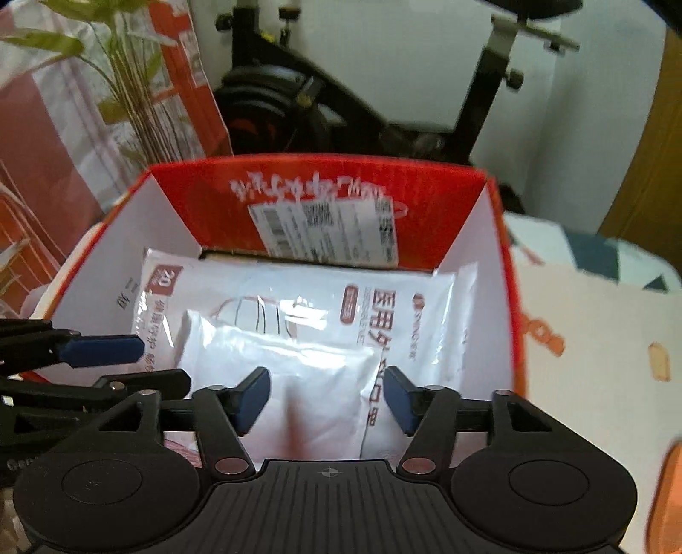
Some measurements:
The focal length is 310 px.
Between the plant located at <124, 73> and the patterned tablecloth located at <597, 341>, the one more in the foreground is the patterned tablecloth.
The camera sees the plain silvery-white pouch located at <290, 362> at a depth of 0.203 m.
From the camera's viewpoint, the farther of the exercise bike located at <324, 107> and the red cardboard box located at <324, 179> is the exercise bike.
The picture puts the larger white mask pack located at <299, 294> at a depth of 0.222 m.
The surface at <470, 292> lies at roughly 0.192 m from the camera.
